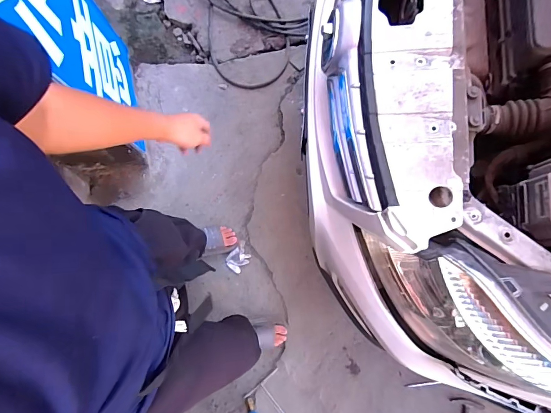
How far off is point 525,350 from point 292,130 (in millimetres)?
1166

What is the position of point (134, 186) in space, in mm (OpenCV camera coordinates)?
(-607, -88, 1478)

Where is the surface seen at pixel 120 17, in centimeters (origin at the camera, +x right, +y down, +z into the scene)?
(-74.3, -90.4, 164.7)

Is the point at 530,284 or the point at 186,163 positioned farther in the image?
the point at 186,163

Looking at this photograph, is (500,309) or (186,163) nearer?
(500,309)

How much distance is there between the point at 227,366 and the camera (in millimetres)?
774

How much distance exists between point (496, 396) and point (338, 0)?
965 millimetres

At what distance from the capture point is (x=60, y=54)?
0.871 meters

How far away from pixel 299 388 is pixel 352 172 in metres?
0.961

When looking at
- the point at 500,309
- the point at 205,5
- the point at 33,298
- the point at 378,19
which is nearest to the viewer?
the point at 33,298

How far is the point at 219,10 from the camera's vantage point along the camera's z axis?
164.0 centimetres

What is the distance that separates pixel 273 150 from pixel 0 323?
1382mm

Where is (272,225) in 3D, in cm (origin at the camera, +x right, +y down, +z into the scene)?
(-1.6, 8.0, 148.1)

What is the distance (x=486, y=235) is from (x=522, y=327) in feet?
0.512

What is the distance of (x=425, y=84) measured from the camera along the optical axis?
0.697 m

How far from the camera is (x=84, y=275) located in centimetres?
31.4

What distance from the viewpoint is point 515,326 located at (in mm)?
606

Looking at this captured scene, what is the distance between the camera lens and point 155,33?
1650mm

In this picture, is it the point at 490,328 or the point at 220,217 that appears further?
the point at 220,217

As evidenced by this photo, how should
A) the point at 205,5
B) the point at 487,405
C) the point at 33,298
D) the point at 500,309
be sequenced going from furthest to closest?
the point at 205,5
the point at 487,405
the point at 500,309
the point at 33,298

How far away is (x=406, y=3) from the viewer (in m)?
0.734

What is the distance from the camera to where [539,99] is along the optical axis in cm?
73.6

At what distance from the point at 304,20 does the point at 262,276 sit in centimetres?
115.7
